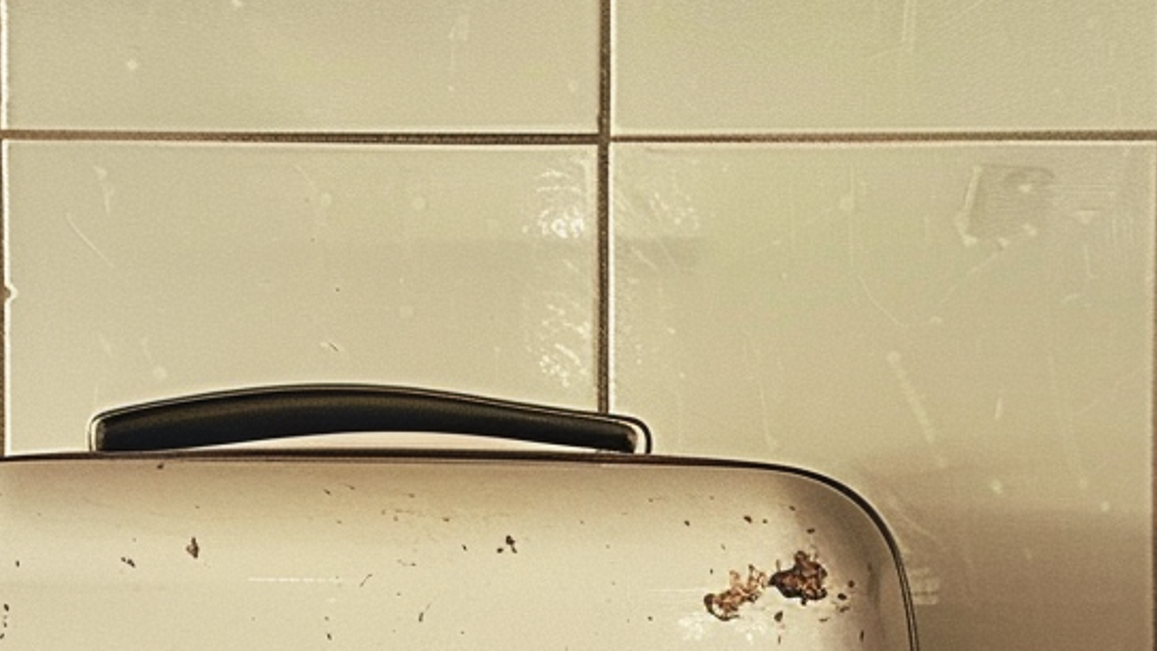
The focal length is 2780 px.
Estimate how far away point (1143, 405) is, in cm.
81.6
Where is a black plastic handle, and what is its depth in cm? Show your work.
Position in the image: (349, 420)
Opposite edges: (90, 424), (647, 428)
Size in the image = sqrt((647 - 90)^2 + (428 - 424)^2) = 557 px
True size ≈ 14.1 cm
Depth = focal length * true size / size in the image = 2780 * 14.1 / 557 = 70.4 cm
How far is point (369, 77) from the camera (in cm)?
81.6
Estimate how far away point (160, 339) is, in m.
0.81
